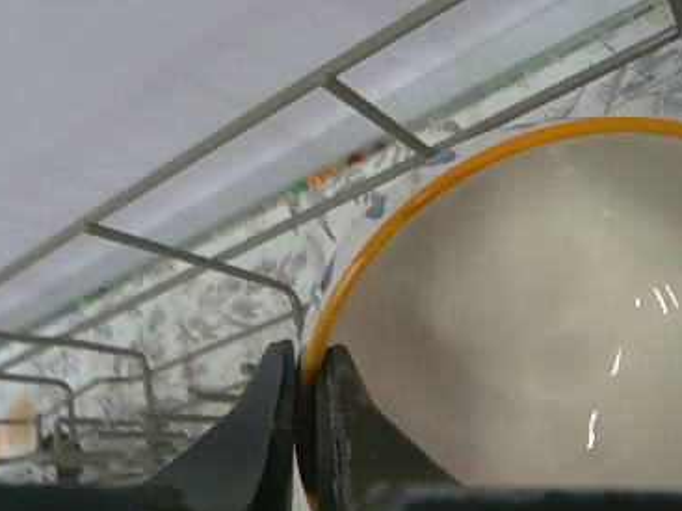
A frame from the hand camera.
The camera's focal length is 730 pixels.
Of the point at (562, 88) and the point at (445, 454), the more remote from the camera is the point at (562, 88).
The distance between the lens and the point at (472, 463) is 0.166 m.
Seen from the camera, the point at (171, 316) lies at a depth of 0.461 m.
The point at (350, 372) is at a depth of 0.126 m.
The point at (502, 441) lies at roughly 0.168 m from the camera.
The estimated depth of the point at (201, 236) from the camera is 0.457 m.
